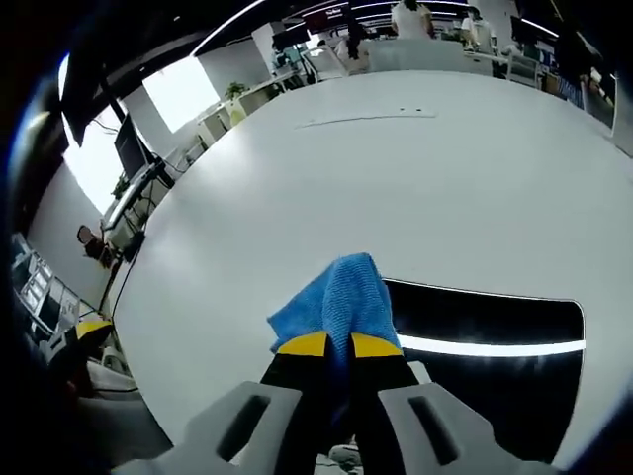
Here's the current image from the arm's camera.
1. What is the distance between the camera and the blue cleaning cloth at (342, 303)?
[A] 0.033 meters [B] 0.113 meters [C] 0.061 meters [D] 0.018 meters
B
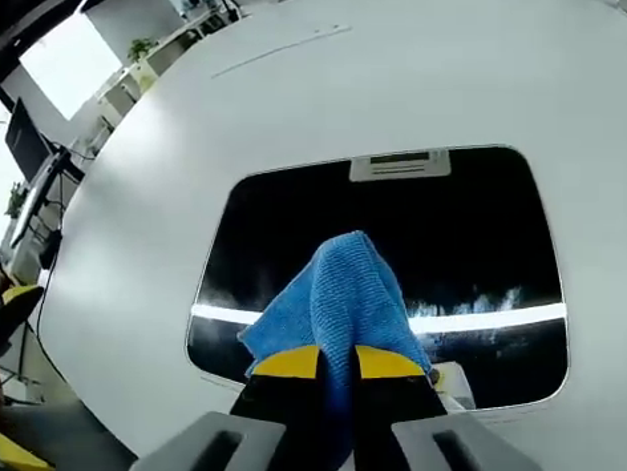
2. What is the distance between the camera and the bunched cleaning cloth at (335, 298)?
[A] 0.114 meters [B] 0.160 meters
A
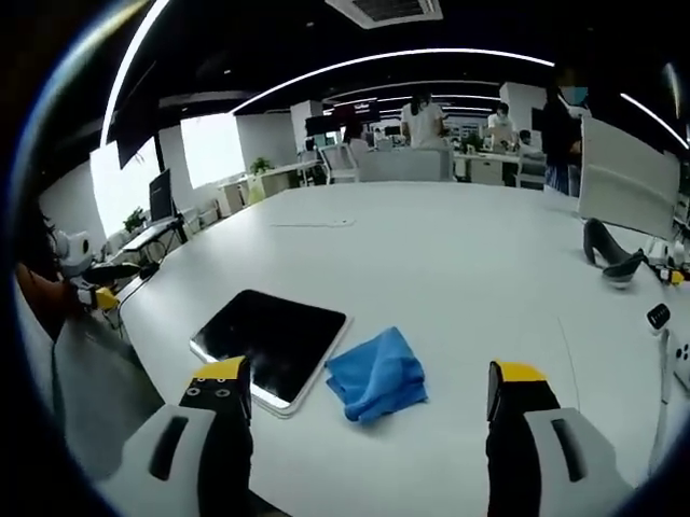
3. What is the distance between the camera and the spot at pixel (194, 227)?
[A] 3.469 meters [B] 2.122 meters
A
